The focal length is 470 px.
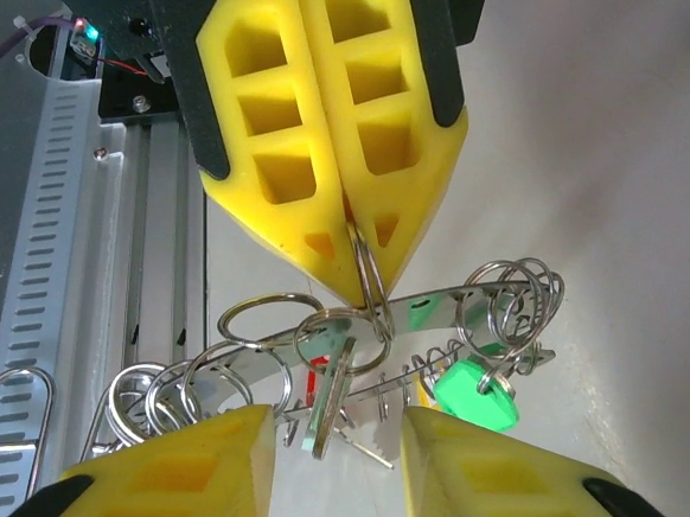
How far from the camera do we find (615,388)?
0.277m

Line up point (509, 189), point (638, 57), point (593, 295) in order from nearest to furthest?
1. point (593, 295)
2. point (509, 189)
3. point (638, 57)

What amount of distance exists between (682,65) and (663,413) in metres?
0.298

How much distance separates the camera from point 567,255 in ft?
1.035

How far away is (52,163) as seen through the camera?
34.3cm

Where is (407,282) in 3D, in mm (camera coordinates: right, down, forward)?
(40, 16, 306)

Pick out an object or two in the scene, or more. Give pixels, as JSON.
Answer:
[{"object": "keys", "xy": [478, 397]}, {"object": "flat silver key", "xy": [327, 403]}]

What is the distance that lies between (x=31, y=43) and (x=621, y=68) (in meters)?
0.507

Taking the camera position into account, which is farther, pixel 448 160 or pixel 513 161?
pixel 513 161

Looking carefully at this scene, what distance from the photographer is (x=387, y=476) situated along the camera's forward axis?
10.01 inches

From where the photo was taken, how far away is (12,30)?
1.326ft

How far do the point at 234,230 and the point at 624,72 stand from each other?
13.60 inches

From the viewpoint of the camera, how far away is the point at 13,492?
0.246 m

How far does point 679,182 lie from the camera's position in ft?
1.126

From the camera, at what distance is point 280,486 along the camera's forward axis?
25.1cm

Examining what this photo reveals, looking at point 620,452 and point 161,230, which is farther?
point 161,230

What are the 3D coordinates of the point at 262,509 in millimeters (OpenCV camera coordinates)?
(-15, 44, 81)

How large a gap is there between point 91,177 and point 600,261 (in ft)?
1.195
